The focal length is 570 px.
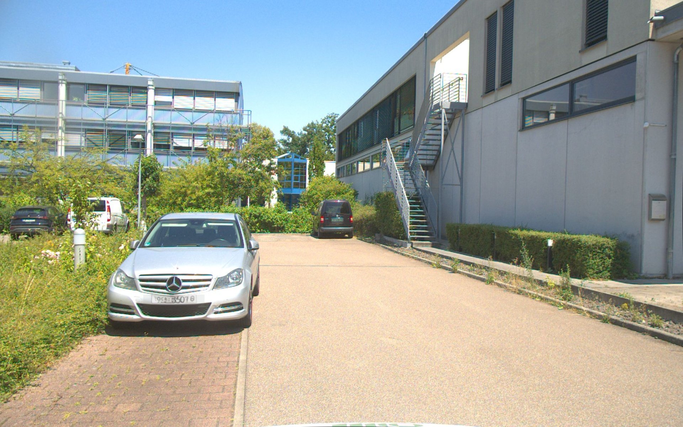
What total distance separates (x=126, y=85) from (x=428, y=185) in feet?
83.9

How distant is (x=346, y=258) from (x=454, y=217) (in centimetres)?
665

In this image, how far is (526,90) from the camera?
56.8 feet

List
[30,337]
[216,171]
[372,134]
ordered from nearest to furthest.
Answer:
[30,337] → [216,171] → [372,134]

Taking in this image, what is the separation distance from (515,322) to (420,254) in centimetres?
1090

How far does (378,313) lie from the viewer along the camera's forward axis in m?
8.74

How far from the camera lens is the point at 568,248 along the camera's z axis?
12.6 metres

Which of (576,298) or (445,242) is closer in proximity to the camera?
(576,298)

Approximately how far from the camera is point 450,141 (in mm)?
24014

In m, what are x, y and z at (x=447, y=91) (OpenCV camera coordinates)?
(4.72, -5.29, 27.02)

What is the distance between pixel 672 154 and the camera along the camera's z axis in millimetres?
11956

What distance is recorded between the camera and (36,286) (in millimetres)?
7372

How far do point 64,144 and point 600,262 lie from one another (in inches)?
1521

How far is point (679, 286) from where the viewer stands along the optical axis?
10.7m

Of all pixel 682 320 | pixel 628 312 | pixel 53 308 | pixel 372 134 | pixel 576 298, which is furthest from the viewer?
pixel 372 134

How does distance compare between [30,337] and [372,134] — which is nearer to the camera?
[30,337]

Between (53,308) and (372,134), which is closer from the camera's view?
(53,308)

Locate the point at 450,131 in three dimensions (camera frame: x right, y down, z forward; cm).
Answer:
(432, -310, 2388)

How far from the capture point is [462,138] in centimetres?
2228

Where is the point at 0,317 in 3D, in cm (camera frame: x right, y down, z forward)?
(-323, 95, 535)

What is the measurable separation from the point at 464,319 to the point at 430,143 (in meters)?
16.9

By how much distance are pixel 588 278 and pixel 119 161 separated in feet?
121

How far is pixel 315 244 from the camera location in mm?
24459
